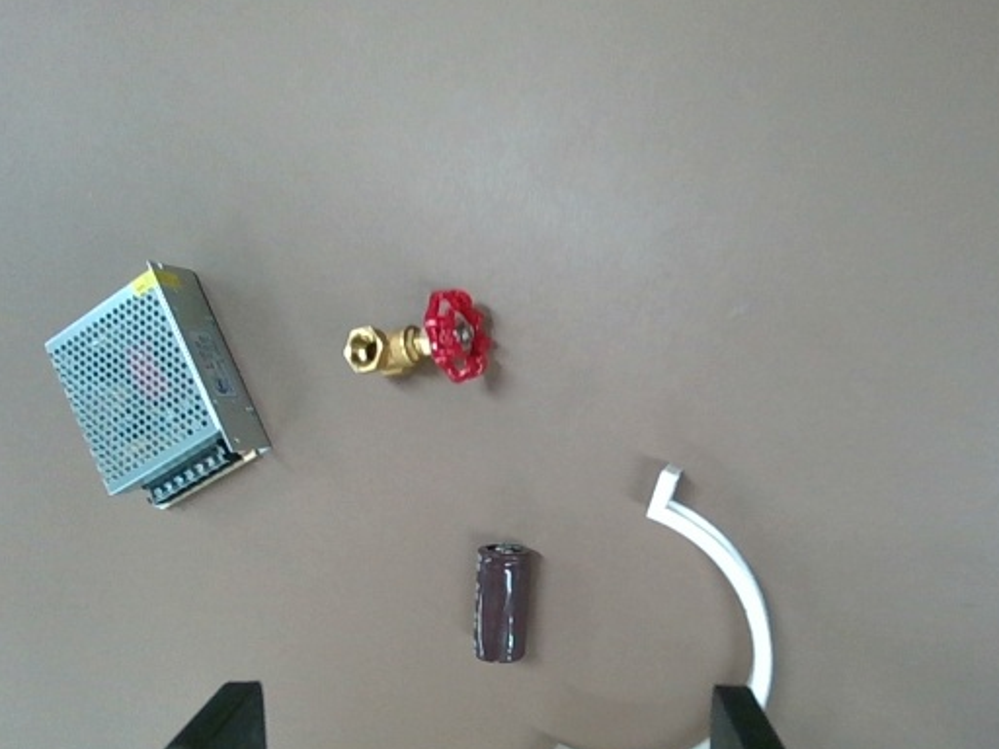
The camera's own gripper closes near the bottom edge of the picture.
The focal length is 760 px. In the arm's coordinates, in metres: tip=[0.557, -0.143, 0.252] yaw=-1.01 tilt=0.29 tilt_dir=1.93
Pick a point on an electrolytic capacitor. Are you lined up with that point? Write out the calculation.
Electrolytic capacitor: pixel (504, 566)
Going straight down, the gripper lands at: (651, 536)
Gap right in the image: about -0.078 m
Gap up in the image: about -0.015 m
Image right, in the arm's axes = (cos(yaw), sin(yaw)) = (cos(-1.01), sin(-1.01)) = (0.532, -0.847)
Image up, in the arm's axes = (-sin(yaw), cos(yaw)) = (0.847, 0.532)
Move = gap right * image right + gap up * image up = -0.078 * (0.532, -0.847) + (-0.015) * (0.847, 0.532) = (-0.054, 0.058) m
New position = tip + move = (0.557, -0.143) + (-0.054, 0.058) = (0.503, -0.085) m
Distance to move = sqrt((-0.054)^2 + 0.058^2) = 0.079 m
Lined up (within 0.02 m)? 0.079 >= 0.02, so no
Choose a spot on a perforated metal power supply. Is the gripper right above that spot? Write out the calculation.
Perforated metal power supply: pixel (162, 406)
Going straight down, the gripper lands at: (651, 536)
Gap right in the image: about -0.291 m
Gap up in the image: about 0.079 m
Image right, in the arm's axes = (cos(yaw), sin(yaw)) = (cos(-1.01), sin(-1.01)) = (0.532, -0.847)
Image up, in the arm's axes = (-sin(yaw), cos(yaw)) = (0.847, 0.532)
Move = gap right * image right + gap up * image up = -0.291 * (0.532, -0.847) + 0.079 * (0.847, 0.532) = (-0.088, 0.289) m
New position = tip + move = (0.557, -0.143) + (-0.088, 0.289) = (0.469, 0.146) m
Distance to move = sqrt((-0.088)^2 + 0.289^2) = 0.302 m
Lined up (within 0.02 m)? 0.302 >= 0.02, so no
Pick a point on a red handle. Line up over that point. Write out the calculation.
Red handle: pixel (453, 318)
Going straight down, the gripper lands at: (651, 536)
Gap right in the image: about -0.097 m
Gap up in the image: about 0.120 m
Image right, in the arm's axes = (cos(yaw), sin(yaw)) = (cos(-1.01), sin(-1.01)) = (0.532, -0.847)
Image up, in the arm's axes = (-sin(yaw), cos(yaw)) = (0.847, 0.532)
Move = gap right * image right + gap up * image up = -0.097 * (0.532, -0.847) + 0.120 * (0.847, 0.532) = (0.050, 0.146) m
New position = tip + move = (0.557, -0.143) + (0.050, 0.146) = (0.607, 0.003) m
Distance to move = sqrt(0.050^2 + 0.146^2) = 0.154 m
Lined up already (within 0.02 m)? 0.154 >= 0.02, so no
